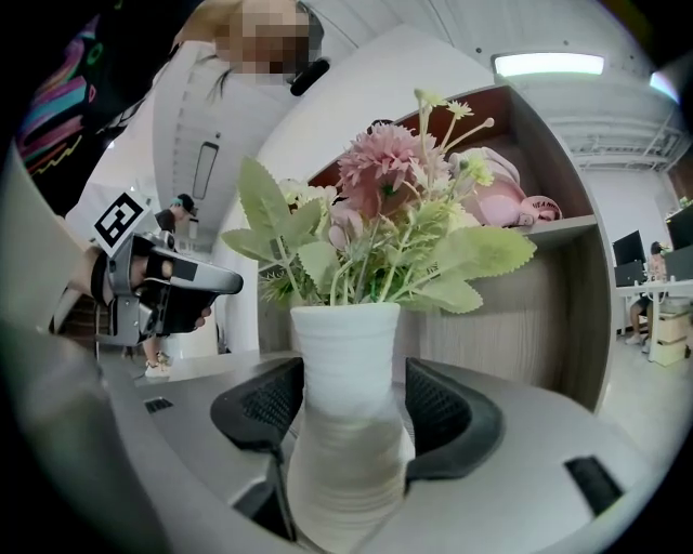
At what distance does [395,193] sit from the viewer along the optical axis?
0.092m

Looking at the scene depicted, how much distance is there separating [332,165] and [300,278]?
388 mm

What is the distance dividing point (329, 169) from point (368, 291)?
0.406 m

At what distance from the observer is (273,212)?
0.290ft

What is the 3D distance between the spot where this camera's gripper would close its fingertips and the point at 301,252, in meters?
0.072

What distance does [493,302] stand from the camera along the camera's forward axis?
0.728 feet

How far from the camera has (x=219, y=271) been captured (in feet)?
0.465

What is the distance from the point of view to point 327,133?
64.0cm

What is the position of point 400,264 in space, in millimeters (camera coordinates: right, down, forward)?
(29, -7, 90)

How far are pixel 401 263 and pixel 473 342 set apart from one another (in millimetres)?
270

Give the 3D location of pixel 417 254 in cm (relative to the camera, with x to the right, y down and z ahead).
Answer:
(4.0, -1.3, 8.9)

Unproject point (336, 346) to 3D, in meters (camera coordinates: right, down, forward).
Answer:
(-0.005, 0.031, 0.069)

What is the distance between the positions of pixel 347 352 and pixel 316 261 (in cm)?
5.0

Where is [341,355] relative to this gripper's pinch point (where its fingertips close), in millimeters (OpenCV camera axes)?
(4, -18, -38)

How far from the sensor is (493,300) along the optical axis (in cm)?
22.2

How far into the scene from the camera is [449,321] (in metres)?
0.263

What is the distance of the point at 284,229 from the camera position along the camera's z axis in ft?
0.303

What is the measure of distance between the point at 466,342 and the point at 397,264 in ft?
0.881

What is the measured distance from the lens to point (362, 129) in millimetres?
494

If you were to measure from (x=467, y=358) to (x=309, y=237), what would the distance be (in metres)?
0.326
